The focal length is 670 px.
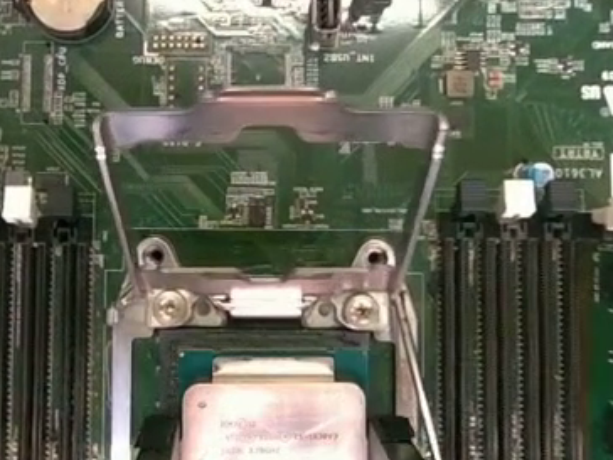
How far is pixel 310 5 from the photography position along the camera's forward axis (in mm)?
169

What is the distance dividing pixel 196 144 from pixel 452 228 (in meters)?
0.067

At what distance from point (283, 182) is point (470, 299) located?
5.4 cm

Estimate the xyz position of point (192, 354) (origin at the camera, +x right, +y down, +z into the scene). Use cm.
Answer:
(-2.7, 2.9, 15.8)

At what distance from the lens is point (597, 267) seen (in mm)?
166

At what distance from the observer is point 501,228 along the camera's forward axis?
0.551 ft

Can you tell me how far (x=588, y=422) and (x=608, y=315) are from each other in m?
0.027

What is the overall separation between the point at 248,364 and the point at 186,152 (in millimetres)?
54

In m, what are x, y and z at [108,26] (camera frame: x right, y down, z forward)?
(-0.051, -0.053, 0.165)

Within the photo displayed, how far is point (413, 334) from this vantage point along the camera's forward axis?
17.1cm

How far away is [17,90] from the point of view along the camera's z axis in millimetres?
163

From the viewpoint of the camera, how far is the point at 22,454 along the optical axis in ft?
0.534

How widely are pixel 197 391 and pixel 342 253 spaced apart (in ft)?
0.160

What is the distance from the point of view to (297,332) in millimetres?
164

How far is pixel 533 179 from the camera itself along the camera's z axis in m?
0.166

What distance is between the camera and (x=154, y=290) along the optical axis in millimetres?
163

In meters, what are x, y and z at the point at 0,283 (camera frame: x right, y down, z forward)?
(-0.076, 0.014, 0.161)

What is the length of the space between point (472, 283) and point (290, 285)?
0.045 metres
